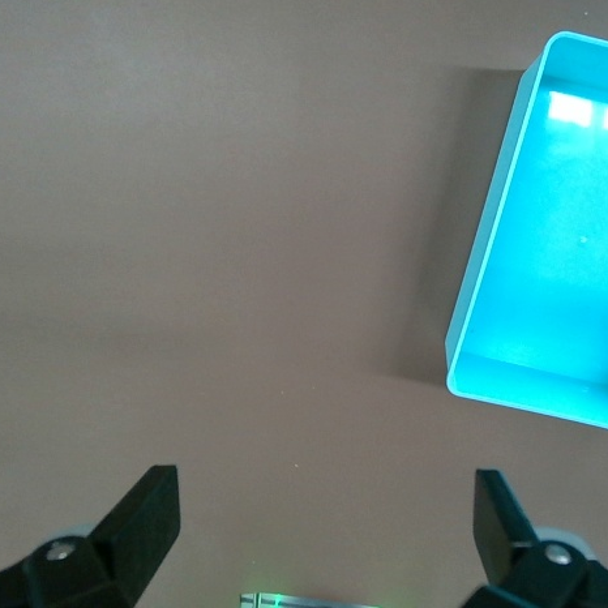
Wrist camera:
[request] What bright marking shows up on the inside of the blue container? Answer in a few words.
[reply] White light reflections
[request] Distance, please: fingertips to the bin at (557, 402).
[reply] roughly 39.1 centimeters
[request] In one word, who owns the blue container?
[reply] Unknown
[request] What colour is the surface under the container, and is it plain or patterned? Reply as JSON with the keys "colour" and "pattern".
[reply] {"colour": "greyish brown", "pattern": "plain"}
